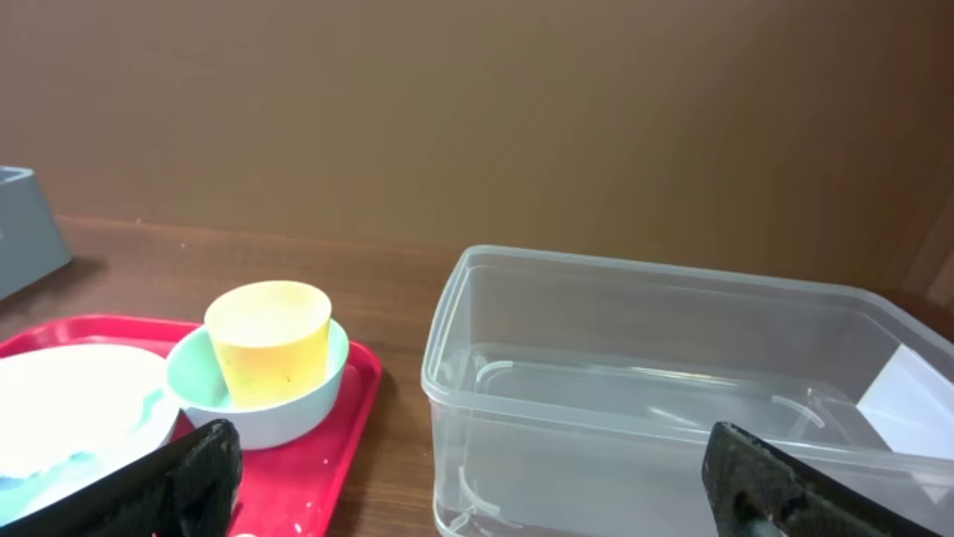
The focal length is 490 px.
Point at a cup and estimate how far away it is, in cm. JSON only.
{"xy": [266, 319], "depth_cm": 31.2}
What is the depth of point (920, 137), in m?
0.528
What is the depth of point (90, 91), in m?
0.572
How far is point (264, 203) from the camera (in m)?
0.620
